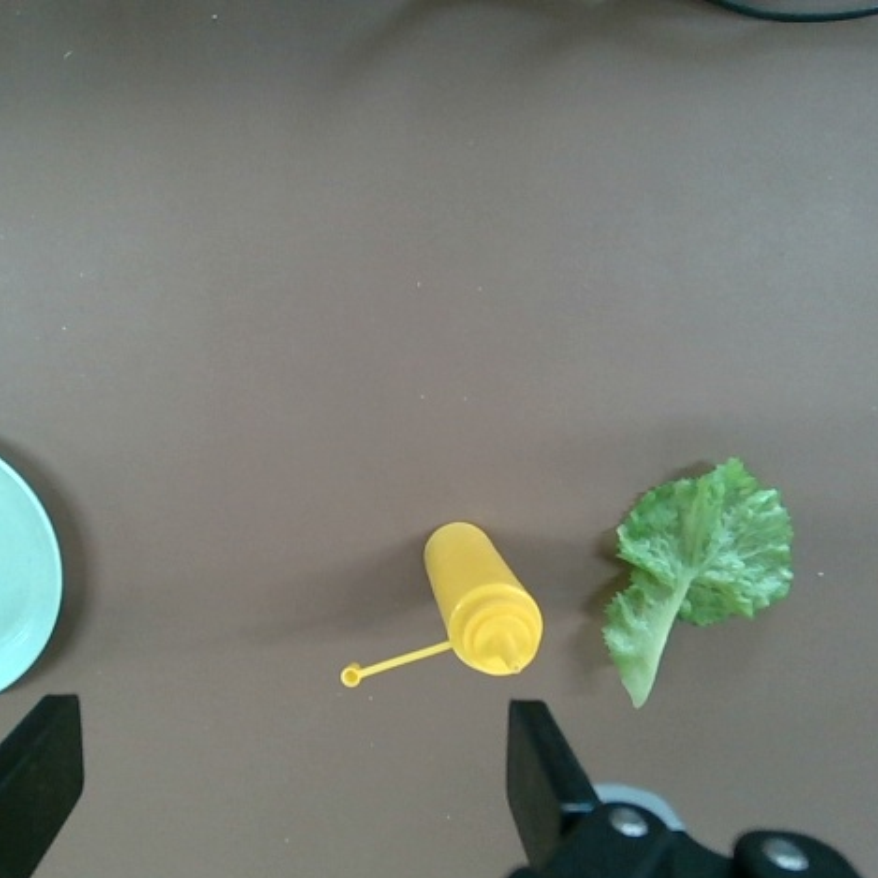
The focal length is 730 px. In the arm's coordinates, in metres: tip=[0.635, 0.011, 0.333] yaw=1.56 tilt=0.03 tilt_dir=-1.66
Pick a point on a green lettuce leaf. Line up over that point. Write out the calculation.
Green lettuce leaf: at (704, 541)
Going straight down, the gripper lands at: (343, 483)
Offset right in the picture ≈ 0.242 m
Offset up in the picture ≈ -0.038 m
Picture right, in the arm's axes = (cos(yaw), sin(yaw)) = (cos(1.56), sin(1.56)) = (0.011, 1.000)
Picture up, in the arm's axes = (-sin(yaw), cos(yaw)) = (-1.000, 0.011)
Move = offset right * picture right + offset up * picture up = 0.242 * (0.011, 1.000) + (-0.038) * (-1.000, 0.011) = (0.041, 0.242) m
Target = tip + move = (0.635, 0.011) + (0.041, 0.242) = (0.676, 0.253) m
Distance to move = sqrt(0.041^2 + 0.242^2) = 0.245 m
Already lined up (within 0.02 m)? 0.245 >= 0.02, so no
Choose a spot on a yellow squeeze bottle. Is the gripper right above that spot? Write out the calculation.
Yellow squeeze bottle: at (491, 616)
Going straight down, the gripper lands at: (343, 483)
Offset right in the picture ≈ 0.077 m
Offset up in the picture ≈ -0.045 m
Picture right, in the arm's axes = (cos(yaw), sin(yaw)) = (cos(1.56), sin(1.56)) = (0.011, 1.000)
Picture up, in the arm's axes = (-sin(yaw), cos(yaw)) = (-1.000, 0.011)
Move = offset right * picture right + offset up * picture up = 0.077 * (0.011, 1.000) + (-0.045) * (-1.000, 0.011) = (0.046, 0.077) m
Target = tip + move = (0.635, 0.011) + (0.046, 0.077) = (0.681, 0.088) m
Distance to move = sqrt(0.046^2 + 0.077^2) = 0.090 m
Lined up (within 0.02 m)? 0.090 >= 0.02, so no
